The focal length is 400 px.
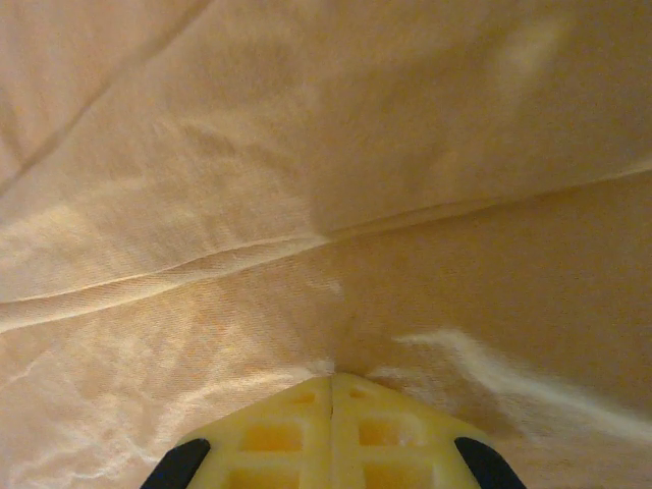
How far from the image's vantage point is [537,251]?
0.071m

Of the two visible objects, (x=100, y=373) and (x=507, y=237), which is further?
(x=100, y=373)

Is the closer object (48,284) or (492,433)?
(492,433)

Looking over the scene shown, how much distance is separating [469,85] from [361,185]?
26mm

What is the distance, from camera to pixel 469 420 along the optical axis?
0.296 ft

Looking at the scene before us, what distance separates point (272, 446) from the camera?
7.1 cm

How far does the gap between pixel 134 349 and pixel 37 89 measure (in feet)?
0.253

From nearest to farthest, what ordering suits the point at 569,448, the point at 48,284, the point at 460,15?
the point at 460,15, the point at 569,448, the point at 48,284

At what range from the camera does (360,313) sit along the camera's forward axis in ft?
0.298

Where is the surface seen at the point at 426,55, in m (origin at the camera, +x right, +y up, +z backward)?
(0.016, 0.031, -0.065)

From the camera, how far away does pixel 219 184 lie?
91 millimetres

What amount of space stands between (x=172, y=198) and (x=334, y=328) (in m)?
0.050

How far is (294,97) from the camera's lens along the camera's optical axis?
2.99 inches

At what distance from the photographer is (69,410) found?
0.142m

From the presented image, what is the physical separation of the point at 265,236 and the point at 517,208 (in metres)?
0.053

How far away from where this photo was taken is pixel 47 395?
0.473 ft

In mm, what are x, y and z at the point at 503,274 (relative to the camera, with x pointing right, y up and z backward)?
(33, -6, -75)

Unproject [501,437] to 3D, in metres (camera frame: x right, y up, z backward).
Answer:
(0.040, -0.044, -0.090)

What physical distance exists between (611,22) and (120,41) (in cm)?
9.0

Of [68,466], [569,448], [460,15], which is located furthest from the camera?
[68,466]

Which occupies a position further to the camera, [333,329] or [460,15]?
[333,329]

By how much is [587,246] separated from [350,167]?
0.044 m

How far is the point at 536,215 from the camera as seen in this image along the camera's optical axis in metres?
0.069
